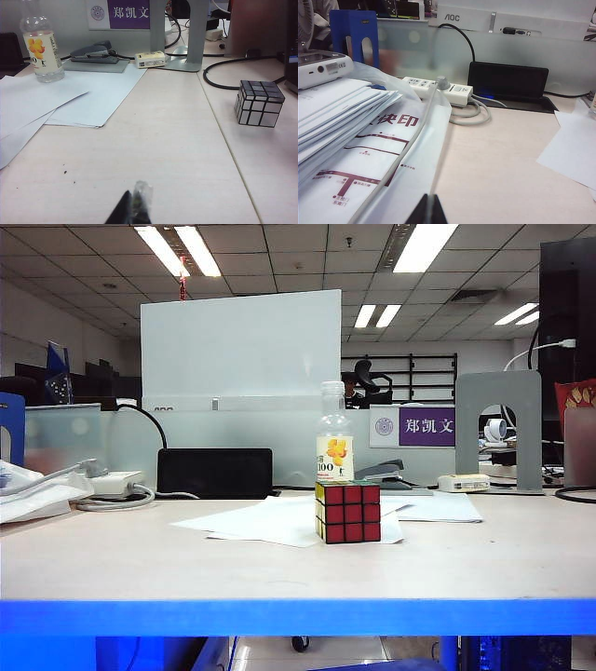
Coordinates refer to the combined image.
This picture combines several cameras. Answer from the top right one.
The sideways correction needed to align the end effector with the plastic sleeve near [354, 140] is 0.148 m left.
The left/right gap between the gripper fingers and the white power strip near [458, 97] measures 0.025 m right.
